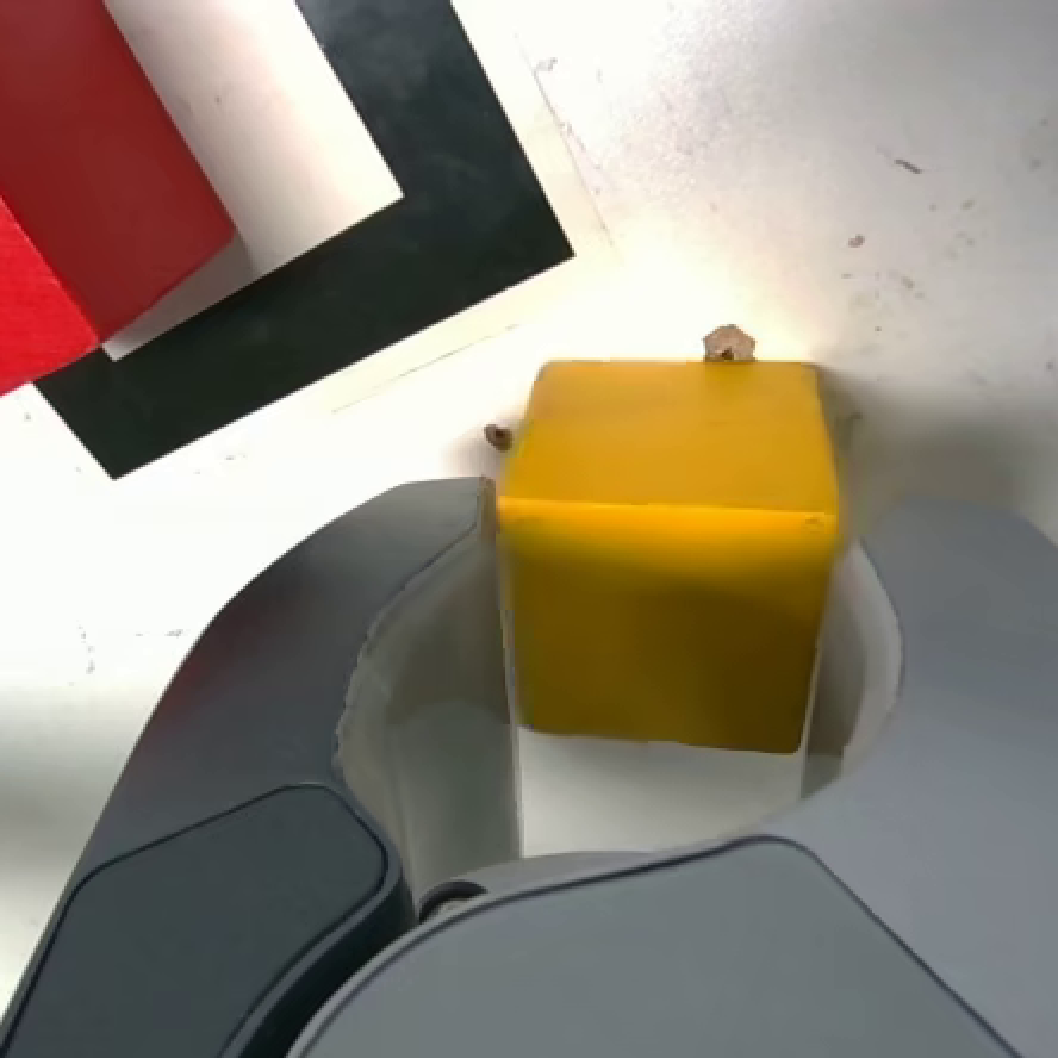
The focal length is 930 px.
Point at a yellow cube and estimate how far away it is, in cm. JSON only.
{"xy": [668, 511], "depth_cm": 10.4}
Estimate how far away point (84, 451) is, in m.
0.17
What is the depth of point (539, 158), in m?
0.12
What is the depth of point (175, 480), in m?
0.17
